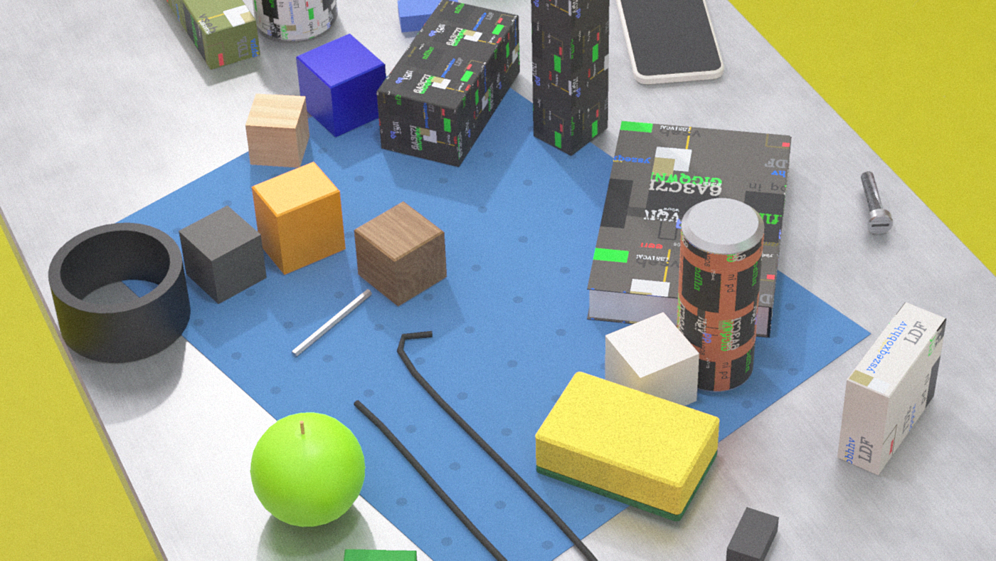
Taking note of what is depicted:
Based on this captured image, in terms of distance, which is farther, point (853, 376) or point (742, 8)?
point (742, 8)

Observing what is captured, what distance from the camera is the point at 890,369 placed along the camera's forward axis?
135.1 centimetres

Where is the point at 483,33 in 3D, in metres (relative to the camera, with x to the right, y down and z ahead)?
(-0.011, -0.191, 1.649)

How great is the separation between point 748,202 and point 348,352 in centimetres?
30.9

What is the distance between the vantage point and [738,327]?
55.01 inches

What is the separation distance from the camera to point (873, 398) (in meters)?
1.34

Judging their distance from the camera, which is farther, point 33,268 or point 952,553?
point 33,268

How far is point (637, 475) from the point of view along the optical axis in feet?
4.41

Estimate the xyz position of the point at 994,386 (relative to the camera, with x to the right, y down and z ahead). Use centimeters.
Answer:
(33.5, 7.1, 144.0)

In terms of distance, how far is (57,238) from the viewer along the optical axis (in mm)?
1574

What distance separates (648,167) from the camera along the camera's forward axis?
1.57 metres

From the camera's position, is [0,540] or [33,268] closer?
[33,268]

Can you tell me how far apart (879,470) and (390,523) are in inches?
12.51

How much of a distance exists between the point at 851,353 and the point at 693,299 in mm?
146

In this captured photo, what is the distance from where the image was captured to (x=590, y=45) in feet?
5.17

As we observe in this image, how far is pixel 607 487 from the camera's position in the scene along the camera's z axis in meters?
1.37

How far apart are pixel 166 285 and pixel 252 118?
0.647ft
